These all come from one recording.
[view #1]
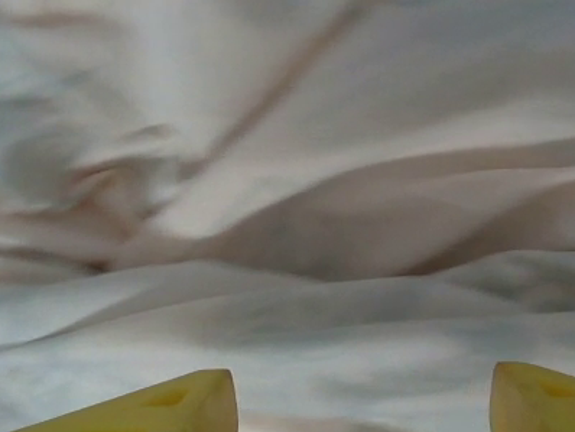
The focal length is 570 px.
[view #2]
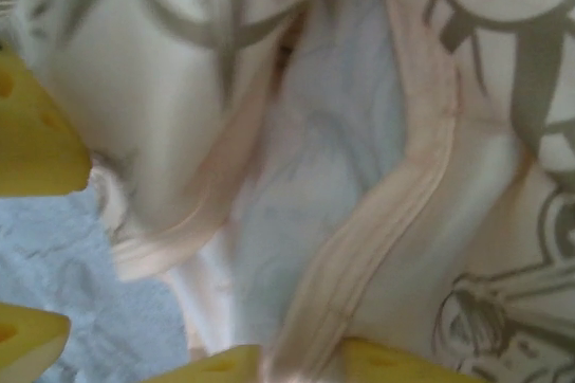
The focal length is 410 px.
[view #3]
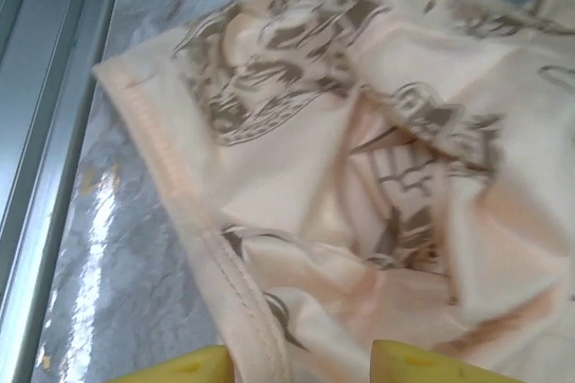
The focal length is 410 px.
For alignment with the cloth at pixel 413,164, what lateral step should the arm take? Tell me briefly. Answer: 0.043 m right, more or less.
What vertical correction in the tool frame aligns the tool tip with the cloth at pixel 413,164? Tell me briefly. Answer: 0.019 m up relative to the gripper axis.
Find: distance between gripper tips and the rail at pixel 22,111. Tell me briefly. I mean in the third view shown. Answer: 0.175 m from the fingertips.
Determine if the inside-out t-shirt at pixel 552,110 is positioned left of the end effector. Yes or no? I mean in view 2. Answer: no
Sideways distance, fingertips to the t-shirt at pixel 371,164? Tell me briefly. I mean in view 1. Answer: Probably 0.003 m right.
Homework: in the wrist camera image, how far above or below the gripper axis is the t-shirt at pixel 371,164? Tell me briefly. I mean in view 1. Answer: I'd say 0.008 m up.
